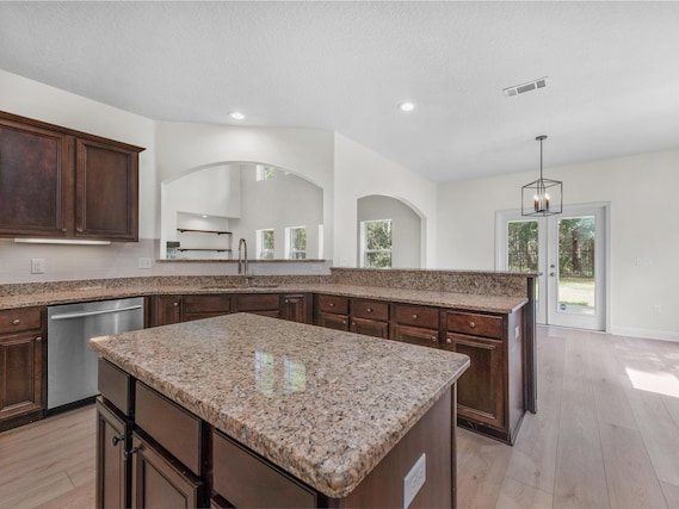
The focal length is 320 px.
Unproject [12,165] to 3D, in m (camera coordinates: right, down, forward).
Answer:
(-2.43, -0.67, 2.48)

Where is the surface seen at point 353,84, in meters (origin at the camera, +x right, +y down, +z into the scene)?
(0.14, -1.52, 2.81)

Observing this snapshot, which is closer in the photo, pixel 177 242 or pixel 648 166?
pixel 648 166

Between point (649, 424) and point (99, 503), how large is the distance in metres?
3.25

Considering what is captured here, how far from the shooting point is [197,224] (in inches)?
322

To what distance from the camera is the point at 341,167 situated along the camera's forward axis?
4.03 m

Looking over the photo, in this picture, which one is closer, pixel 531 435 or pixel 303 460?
pixel 303 460

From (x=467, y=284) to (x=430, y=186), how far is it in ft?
13.0

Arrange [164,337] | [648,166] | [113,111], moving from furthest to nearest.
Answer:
[648,166]
[113,111]
[164,337]

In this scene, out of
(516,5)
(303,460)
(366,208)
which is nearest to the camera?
(303,460)

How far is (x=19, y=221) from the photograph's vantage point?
2.52m

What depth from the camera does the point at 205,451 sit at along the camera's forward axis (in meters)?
0.75

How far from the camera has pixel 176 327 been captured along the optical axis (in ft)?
4.72

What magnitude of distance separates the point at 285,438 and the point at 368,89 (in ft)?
9.83

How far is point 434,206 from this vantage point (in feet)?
21.0

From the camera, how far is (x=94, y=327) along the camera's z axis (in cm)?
257

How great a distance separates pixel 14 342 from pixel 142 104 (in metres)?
2.33

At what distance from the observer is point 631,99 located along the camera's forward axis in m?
2.88

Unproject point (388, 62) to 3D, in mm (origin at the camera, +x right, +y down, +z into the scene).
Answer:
(390, -1505, 2466)

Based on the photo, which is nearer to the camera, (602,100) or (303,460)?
(303,460)

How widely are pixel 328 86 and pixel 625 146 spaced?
13.6 ft

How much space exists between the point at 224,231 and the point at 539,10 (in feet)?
26.1

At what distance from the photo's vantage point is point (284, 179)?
7.38 m
